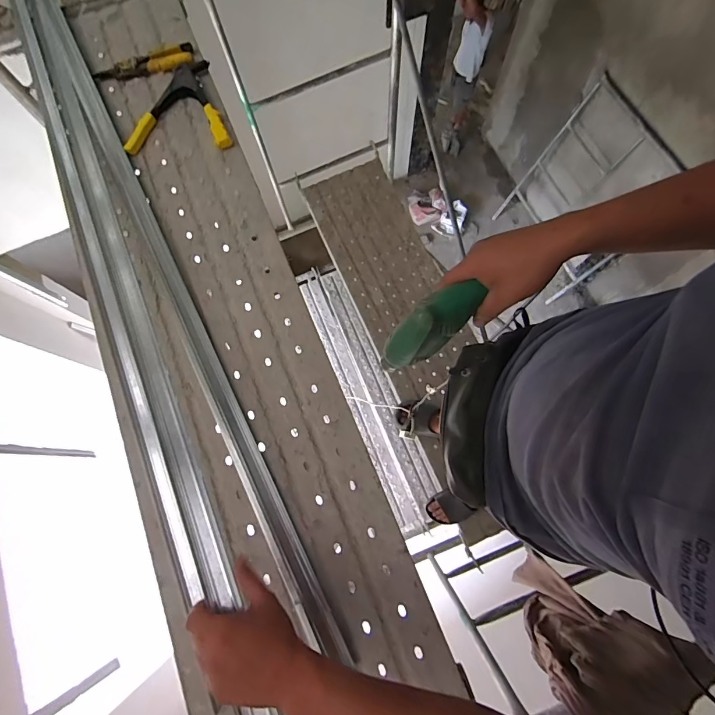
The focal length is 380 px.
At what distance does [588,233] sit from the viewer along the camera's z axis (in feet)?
1.21

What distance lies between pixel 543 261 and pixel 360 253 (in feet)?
4.31

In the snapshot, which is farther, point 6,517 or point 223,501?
point 6,517

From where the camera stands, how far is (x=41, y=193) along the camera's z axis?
172.2 cm

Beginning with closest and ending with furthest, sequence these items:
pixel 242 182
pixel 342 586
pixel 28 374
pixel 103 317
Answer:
pixel 342 586 → pixel 103 317 → pixel 242 182 → pixel 28 374

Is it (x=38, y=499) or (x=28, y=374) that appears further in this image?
(x=28, y=374)

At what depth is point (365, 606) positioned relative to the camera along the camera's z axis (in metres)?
0.58

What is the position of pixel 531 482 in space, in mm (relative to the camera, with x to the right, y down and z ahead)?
(197, 141, 429)

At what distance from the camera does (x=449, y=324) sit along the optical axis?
17.17 inches

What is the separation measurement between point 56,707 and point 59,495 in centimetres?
124.7

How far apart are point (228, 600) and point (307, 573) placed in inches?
6.28

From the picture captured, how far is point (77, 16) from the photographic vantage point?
3.086 feet

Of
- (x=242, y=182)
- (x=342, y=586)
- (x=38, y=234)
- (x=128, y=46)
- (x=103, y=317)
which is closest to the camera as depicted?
(x=342, y=586)

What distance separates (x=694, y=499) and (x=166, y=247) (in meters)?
0.86

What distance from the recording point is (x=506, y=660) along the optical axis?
2.629 feet

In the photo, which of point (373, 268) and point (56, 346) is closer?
point (373, 268)

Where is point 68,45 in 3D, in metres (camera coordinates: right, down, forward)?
(-0.672, -0.727, 0.884)

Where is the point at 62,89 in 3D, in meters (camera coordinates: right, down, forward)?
(-0.677, -0.613, 0.869)

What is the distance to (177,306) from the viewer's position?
0.71 m

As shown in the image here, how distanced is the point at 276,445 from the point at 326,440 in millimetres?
86

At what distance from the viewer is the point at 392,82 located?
59.26 inches

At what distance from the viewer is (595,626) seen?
2.137ft

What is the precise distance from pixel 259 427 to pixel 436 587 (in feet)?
3.80
